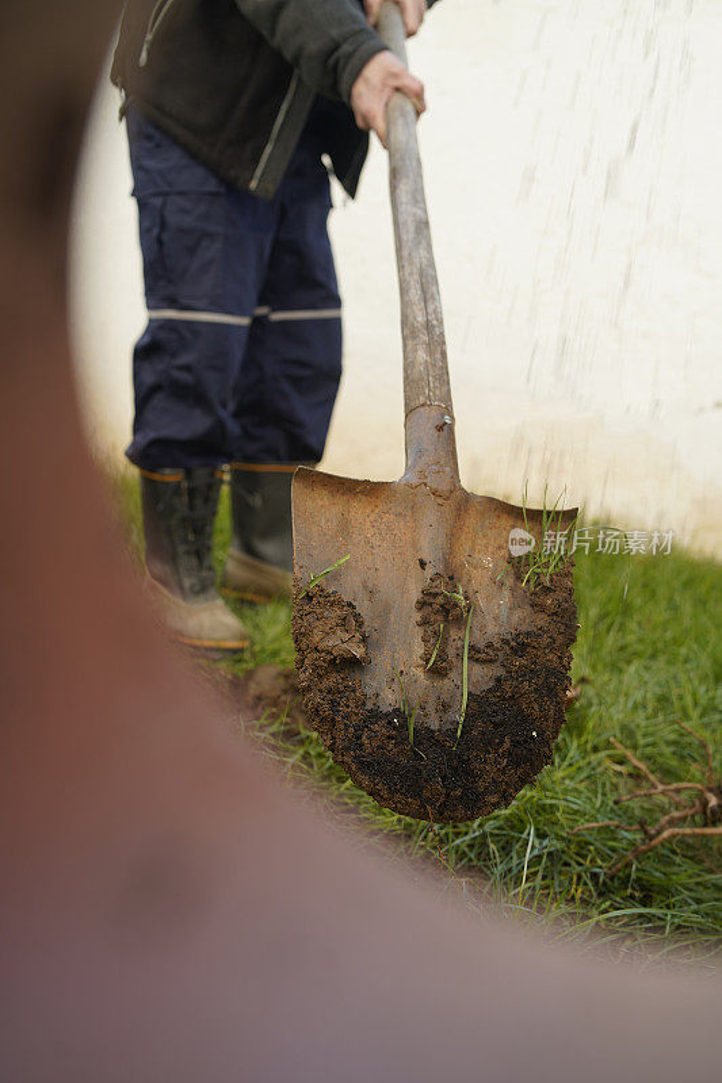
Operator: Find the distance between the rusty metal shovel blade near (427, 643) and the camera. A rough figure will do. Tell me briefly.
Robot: Maybe 98 centimetres.
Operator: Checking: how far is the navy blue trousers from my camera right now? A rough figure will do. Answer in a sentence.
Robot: The depth is 136 centimetres.
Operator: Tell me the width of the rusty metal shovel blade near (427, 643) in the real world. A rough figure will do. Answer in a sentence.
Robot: I'd estimate 27 centimetres.
